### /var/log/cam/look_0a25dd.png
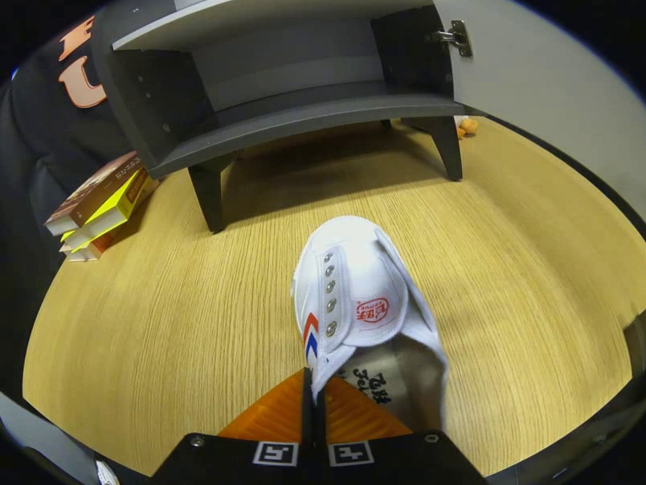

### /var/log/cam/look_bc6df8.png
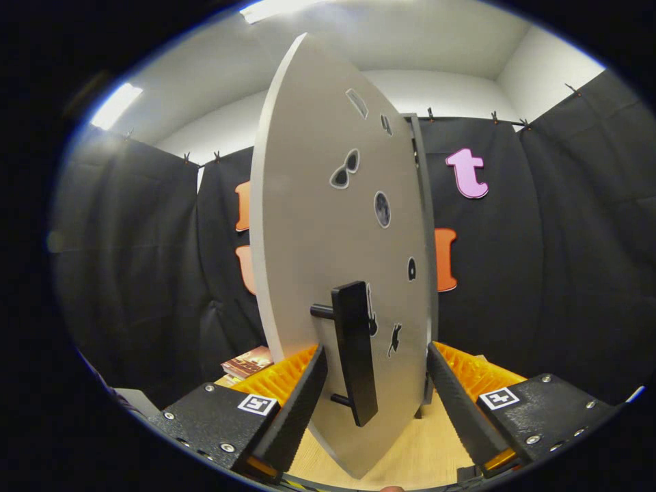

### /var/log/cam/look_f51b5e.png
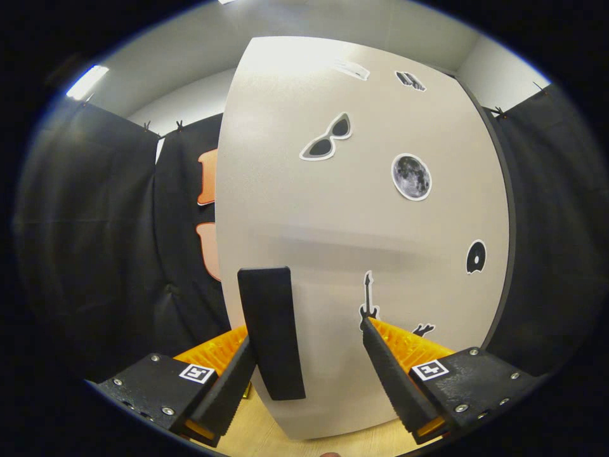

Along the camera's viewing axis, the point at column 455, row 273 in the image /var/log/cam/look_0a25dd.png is 9 inches out.
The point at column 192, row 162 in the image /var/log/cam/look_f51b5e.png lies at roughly 33 inches from the camera.
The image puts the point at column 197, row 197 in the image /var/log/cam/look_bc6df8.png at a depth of 47 inches.
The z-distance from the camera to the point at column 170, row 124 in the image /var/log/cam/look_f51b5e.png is 36 inches.
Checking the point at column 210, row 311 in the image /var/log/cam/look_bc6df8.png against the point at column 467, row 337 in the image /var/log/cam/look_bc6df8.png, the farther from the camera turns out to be the point at column 210, row 311 in the image /var/log/cam/look_bc6df8.png.
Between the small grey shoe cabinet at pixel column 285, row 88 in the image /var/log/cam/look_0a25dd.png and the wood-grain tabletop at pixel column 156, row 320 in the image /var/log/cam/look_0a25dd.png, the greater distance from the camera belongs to the small grey shoe cabinet.
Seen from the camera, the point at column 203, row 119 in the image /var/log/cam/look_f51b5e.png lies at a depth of 34 inches.
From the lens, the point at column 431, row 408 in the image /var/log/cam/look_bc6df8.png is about 19 inches away.
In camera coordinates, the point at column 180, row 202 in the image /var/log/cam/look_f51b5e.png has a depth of 33 inches.
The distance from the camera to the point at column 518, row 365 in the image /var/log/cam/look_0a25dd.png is 6 inches.
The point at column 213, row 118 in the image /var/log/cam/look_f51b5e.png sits 33 inches from the camera.
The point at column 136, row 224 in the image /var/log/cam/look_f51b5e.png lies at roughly 30 inches from the camera.
